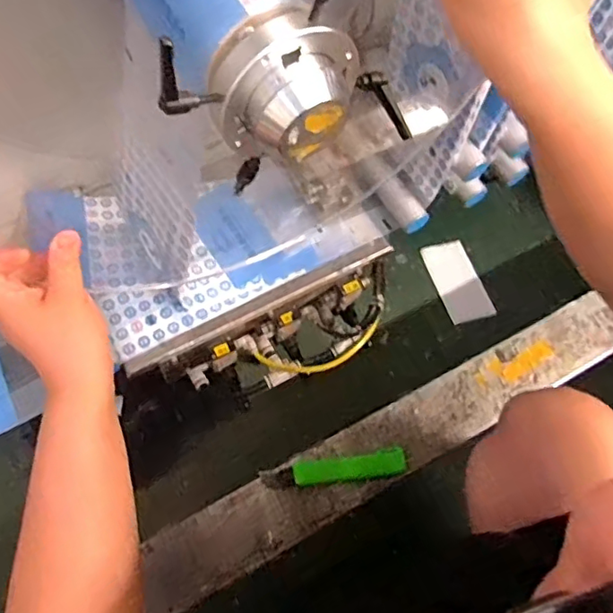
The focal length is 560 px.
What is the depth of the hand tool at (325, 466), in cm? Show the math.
Opposite edges: (261, 480), (408, 460)
True size across the view ~ 17.5 cm
Size in pixels = sqrt((408 - 261)**2 + (480 - 460)**2) = 148 px
Depth = focal length * true size / size in pixels = 560 * 17.5 / 148 = 66.2 cm
